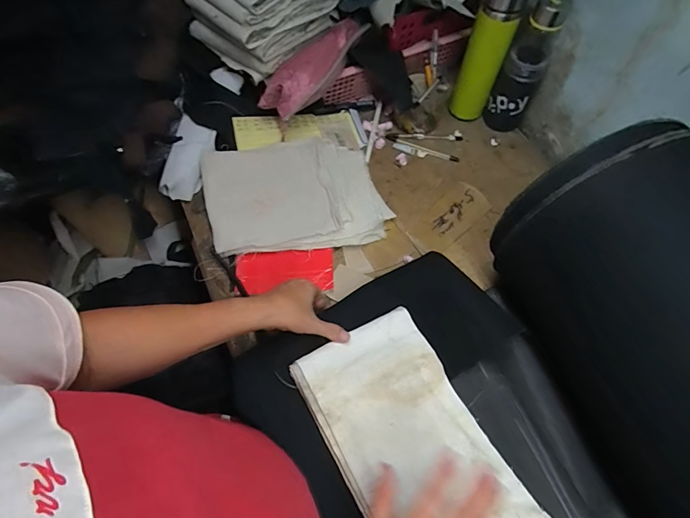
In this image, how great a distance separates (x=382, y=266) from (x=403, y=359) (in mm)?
167

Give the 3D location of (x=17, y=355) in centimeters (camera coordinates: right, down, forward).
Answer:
(-19.8, 5.8, 23.3)

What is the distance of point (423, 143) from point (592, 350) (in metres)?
0.435

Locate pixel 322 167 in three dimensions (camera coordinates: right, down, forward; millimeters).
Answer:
(-38, -149, 660)

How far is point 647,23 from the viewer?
0.523 metres

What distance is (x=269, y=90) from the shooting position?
0.636m

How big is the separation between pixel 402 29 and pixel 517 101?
22.8 centimetres

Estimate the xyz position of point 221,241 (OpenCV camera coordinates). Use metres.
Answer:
(-0.188, -0.025, 0.602)

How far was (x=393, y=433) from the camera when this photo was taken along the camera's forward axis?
46.3 cm

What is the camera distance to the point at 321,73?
0.654 meters

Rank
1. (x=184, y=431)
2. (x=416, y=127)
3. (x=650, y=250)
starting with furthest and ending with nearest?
1. (x=416, y=127)
2. (x=650, y=250)
3. (x=184, y=431)

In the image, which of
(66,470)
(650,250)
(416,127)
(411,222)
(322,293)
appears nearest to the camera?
(66,470)

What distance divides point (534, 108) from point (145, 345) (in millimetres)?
736

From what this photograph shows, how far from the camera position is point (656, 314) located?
472 mm

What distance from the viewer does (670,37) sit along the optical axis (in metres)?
0.500

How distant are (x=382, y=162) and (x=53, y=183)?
58.3 cm

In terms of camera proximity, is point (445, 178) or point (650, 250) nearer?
point (650, 250)

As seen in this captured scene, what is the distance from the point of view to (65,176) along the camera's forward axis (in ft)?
2.282

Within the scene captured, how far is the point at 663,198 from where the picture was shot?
435mm

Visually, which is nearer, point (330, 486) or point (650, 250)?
point (650, 250)

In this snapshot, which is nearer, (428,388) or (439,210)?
(428,388)

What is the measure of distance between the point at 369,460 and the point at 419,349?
5.65 inches

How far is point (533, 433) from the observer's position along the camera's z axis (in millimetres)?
470
